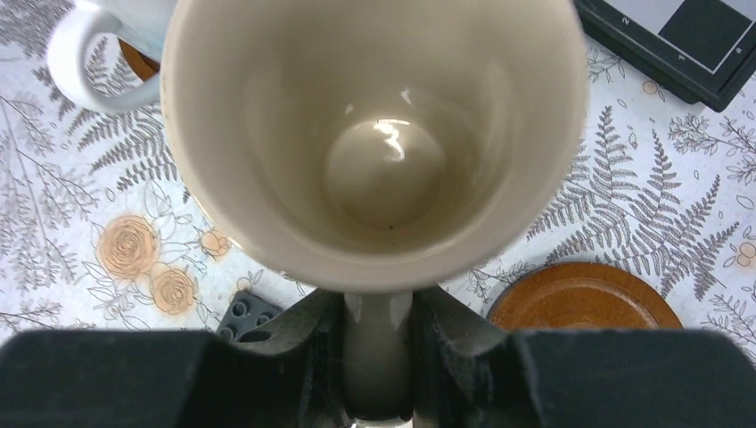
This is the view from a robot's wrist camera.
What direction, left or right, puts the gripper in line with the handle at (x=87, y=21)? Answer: Horizontally, the handle at (x=87, y=21) is offset from the gripper to the left.
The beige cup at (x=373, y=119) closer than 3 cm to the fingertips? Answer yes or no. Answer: No.
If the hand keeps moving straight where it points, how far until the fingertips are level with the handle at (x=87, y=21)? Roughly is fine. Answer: Only counting the approach direction, the handle at (x=87, y=21) is forward of the fingertip plane by 8 cm.
